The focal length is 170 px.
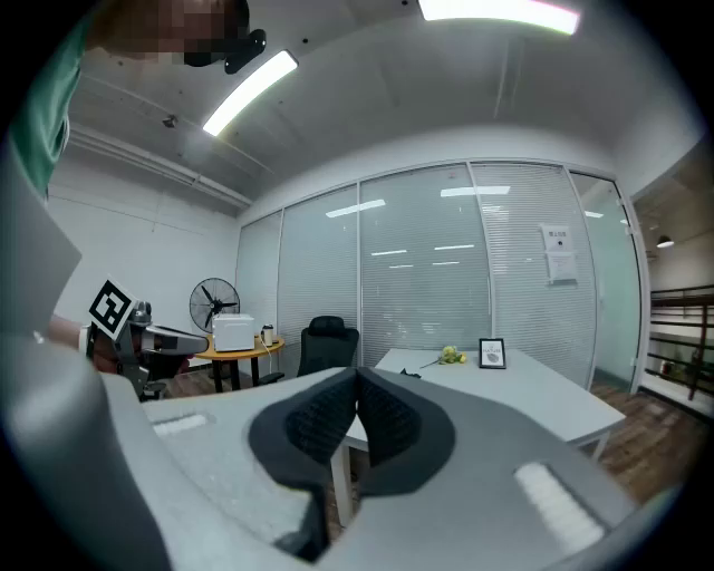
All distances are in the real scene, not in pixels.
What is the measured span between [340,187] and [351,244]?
71.9 cm

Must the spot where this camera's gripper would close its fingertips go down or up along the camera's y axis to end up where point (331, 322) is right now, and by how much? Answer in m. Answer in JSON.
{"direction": "down", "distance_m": 0.277}

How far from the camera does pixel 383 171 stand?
1.563 m

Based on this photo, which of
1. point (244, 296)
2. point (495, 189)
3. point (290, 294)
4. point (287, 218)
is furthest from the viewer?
point (244, 296)

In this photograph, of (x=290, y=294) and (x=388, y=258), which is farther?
(x=290, y=294)

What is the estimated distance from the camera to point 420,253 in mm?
1357

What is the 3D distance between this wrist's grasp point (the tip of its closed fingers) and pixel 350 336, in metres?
1.388

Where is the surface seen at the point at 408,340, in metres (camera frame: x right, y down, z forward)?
(0.426, 0.465, 1.326)

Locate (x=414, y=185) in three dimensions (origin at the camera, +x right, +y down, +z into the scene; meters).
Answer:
(0.542, -0.946, 1.423)

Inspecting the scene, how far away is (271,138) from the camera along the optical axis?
6.594ft

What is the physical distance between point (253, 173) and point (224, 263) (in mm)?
1699

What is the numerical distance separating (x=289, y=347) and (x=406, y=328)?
133.1 centimetres

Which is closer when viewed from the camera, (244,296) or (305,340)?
(305,340)

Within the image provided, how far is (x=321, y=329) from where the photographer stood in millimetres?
1421

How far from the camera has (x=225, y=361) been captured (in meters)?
2.017

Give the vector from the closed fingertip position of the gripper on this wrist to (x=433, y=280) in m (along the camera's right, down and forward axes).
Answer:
(0.623, -0.089, 1.191)

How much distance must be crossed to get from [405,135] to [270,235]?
6.924 feet

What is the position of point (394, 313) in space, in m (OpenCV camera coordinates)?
(0.312, 0.247, 1.395)

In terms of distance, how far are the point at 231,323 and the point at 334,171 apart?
6.392 feet

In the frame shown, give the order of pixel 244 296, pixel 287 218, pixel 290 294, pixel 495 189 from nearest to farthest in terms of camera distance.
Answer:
pixel 495 189 → pixel 290 294 → pixel 287 218 → pixel 244 296

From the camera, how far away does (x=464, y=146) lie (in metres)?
1.249

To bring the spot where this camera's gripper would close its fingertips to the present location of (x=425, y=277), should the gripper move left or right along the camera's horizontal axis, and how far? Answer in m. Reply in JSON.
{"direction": "right", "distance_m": 0.566}

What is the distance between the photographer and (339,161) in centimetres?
179.5

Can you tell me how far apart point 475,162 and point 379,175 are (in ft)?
3.176

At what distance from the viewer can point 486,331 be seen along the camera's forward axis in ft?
3.591

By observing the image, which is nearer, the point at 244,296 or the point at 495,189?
the point at 495,189

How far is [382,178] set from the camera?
61.29 inches
